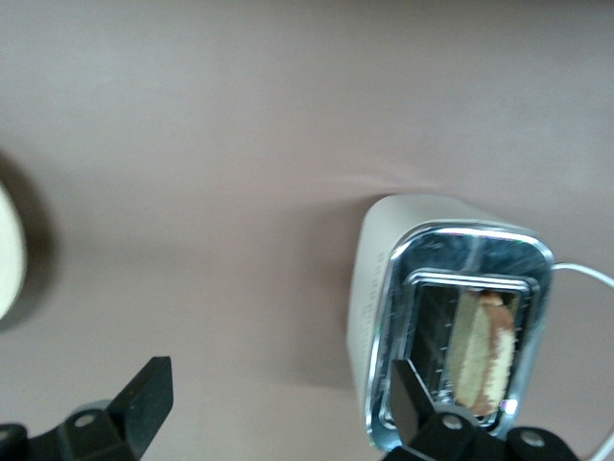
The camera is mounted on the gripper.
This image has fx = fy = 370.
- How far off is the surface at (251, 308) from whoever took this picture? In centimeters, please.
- 52.1 cm.
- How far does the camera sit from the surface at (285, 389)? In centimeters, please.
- 55.5 cm.
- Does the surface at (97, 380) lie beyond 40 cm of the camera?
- Yes.
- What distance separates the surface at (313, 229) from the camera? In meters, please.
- 0.493 m.
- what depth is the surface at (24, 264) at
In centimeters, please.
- 50.1 cm.
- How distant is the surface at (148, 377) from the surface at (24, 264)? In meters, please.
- 0.499 m.
